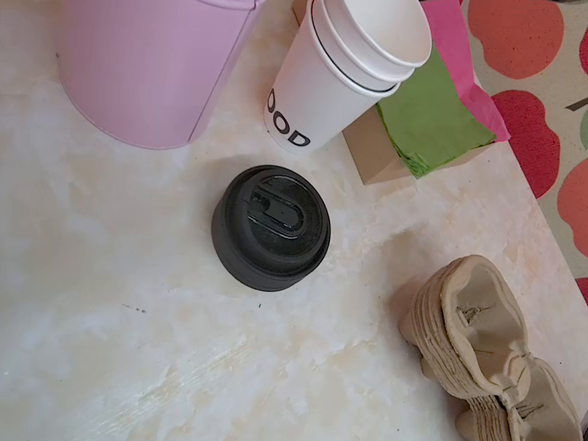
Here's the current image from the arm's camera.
For the spot at pixel (73, 431) versus the spot at pixel (239, 153), the deeper object is the spot at pixel (239, 153).
The direct distance between the spot at pixel (129, 336) and the spot at pixel (264, 414) works out to 10.5 cm.
Of the two, the spot at pixel (324, 331) and the spot at pixel (264, 414), the farther is the spot at pixel (324, 331).
